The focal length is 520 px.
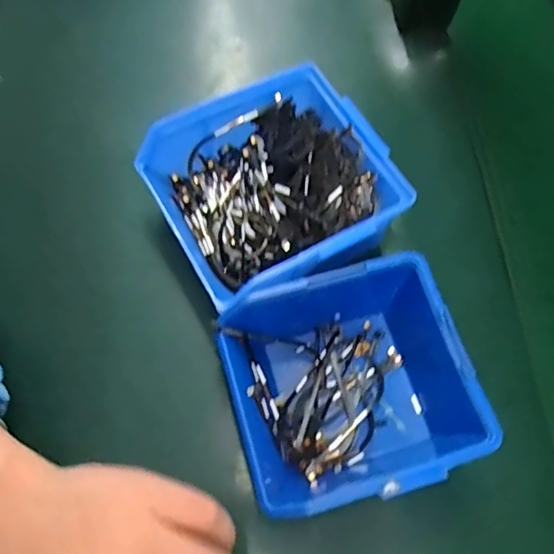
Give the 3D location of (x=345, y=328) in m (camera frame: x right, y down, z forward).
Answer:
(0.045, 0.034, 0.344)

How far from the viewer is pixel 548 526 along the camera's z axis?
312 millimetres

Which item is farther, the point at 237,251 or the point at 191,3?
the point at 191,3

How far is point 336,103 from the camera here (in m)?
0.344

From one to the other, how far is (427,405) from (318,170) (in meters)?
0.163

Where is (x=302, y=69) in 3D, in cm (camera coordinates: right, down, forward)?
(1.7, -14.0, 35.3)

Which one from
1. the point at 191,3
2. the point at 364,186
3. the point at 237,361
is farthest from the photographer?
the point at 191,3

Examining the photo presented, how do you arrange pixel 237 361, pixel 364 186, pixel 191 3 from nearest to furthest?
pixel 237 361, pixel 364 186, pixel 191 3

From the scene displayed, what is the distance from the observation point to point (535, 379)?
35.4cm

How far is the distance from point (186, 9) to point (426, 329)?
24.91 inches

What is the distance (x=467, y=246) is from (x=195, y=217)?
0.636ft

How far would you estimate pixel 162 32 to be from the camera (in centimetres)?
76.7

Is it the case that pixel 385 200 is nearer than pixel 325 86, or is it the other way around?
pixel 385 200

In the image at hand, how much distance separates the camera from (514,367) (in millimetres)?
357

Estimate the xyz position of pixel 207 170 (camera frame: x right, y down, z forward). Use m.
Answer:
(-0.048, -0.073, 0.361)

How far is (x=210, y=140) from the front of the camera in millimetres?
358

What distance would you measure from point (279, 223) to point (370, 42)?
0.228 meters

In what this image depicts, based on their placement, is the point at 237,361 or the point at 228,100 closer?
the point at 237,361

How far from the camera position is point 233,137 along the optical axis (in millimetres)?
357

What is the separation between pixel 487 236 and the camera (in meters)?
0.378

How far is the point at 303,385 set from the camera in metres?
0.319

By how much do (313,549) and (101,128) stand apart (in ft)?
2.284

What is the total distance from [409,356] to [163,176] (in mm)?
206
